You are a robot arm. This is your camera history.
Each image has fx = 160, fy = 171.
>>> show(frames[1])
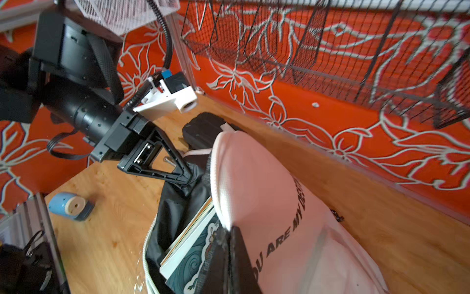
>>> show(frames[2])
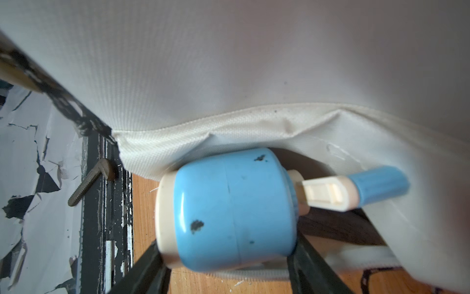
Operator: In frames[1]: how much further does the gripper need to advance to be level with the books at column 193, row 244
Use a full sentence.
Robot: Along the tool axis, the books at column 193, row 244 sit beyond the tool tip by 5.9 cm.
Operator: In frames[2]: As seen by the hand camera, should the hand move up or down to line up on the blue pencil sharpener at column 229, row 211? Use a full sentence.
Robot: To line up on the blue pencil sharpener at column 229, row 211, the camera view shows the gripper should go up.
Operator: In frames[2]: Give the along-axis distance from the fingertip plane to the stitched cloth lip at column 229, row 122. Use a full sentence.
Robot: Measured along the approach axis, the fingertips are short of the stitched cloth lip at column 229, row 122 by 0.8 cm.
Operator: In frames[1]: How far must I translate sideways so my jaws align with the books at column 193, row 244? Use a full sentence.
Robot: Laterally, the books at column 193, row 244 lie away from the gripper tips by 4.4 cm left.
